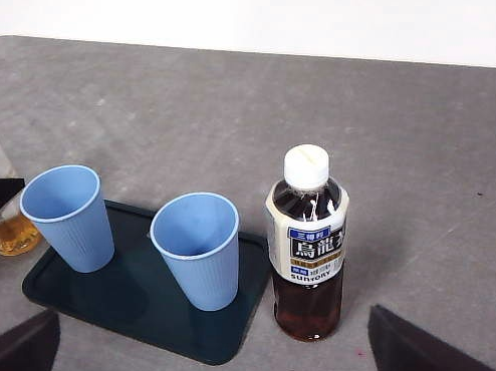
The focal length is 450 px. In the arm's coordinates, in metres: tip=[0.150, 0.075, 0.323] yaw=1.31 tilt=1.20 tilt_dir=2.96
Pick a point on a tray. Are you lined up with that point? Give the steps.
Tray: at (116, 295)
Where the gripper would land if lowered vertically: below the picture
Error right in the picture ≈ -0.164 m
Error up in the picture ≈ 0.235 m
Picture right, in the arm's axes = (cos(yaw), sin(yaw)) = (cos(1.31), sin(1.31)) = (0.258, 0.966)
Picture up, in the arm's axes = (-sin(yaw), cos(yaw)) = (-0.966, 0.258)
Move = error right × picture right + error up × picture up = -0.164 × (0.258, 0.966) + 0.235 × (-0.966, 0.258) = (-0.269, -0.098) m
Target = tip + move = (0.150, 0.075) + (-0.269, -0.098) = (-0.119, -0.023) m
Distance to move = √((-0.269)² + (-0.098)²) = 0.286 m
Lined up (within 0.02 m)? 0.286 ≥ 0.02, so no
